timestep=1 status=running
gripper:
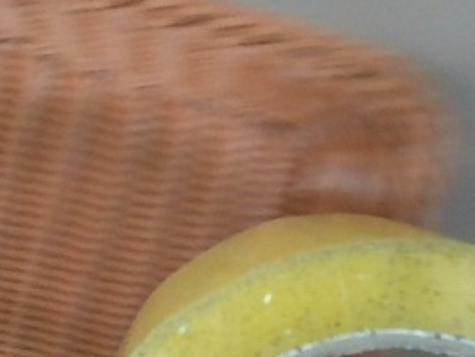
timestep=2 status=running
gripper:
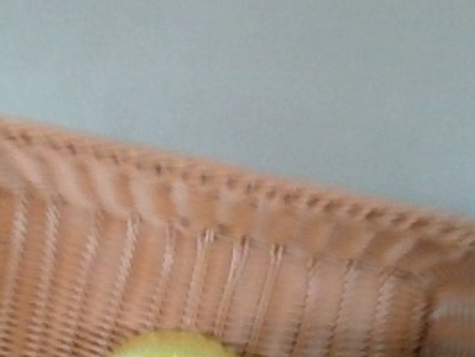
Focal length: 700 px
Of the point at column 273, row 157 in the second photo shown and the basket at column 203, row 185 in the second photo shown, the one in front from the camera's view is the basket at column 203, row 185 in the second photo shown.
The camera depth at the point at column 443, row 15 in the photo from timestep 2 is 429 mm.
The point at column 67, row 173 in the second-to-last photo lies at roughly 299 mm from the camera.
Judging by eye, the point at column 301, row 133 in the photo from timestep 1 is 280 mm from the camera.
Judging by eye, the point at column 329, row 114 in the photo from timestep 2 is 425 mm from the camera.
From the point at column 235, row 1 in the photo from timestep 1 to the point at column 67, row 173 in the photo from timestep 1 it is 102 mm.
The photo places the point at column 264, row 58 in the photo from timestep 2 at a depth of 424 mm.
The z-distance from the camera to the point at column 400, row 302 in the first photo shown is 114 mm.
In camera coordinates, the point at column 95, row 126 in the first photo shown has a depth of 295 mm.
